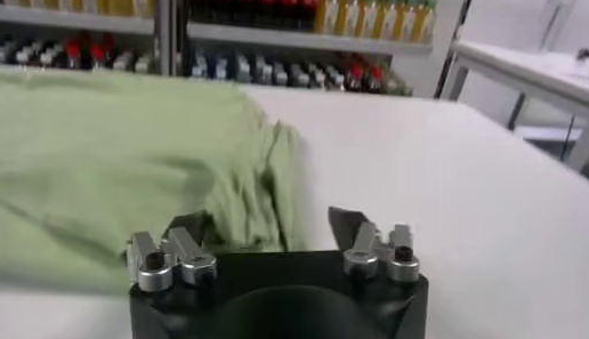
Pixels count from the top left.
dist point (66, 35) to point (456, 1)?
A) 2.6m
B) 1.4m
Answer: B
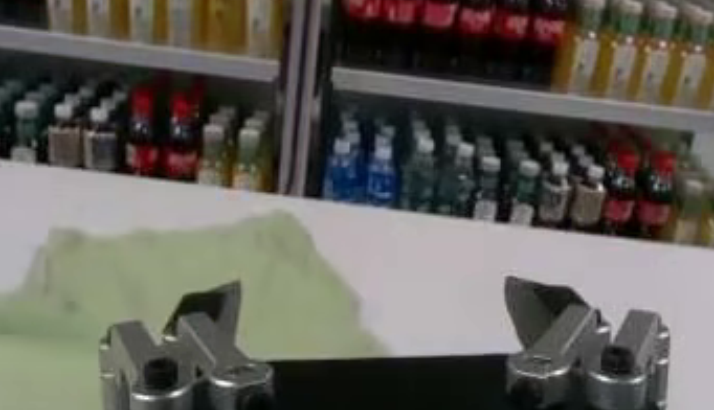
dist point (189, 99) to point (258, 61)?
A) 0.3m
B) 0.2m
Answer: B
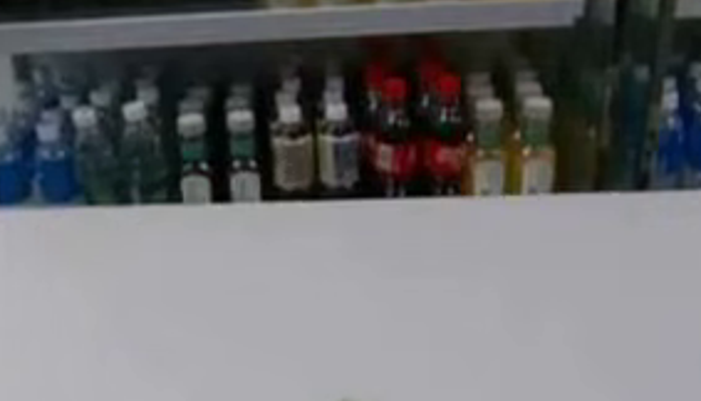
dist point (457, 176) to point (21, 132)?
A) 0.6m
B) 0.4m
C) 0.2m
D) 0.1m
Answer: A
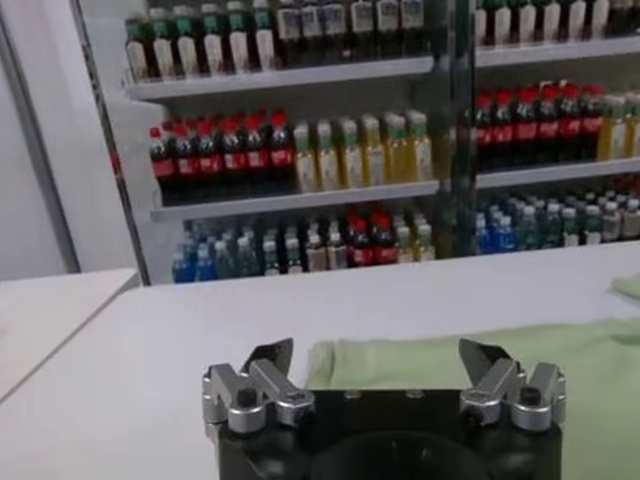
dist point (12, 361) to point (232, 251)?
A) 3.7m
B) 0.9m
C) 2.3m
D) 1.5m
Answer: B
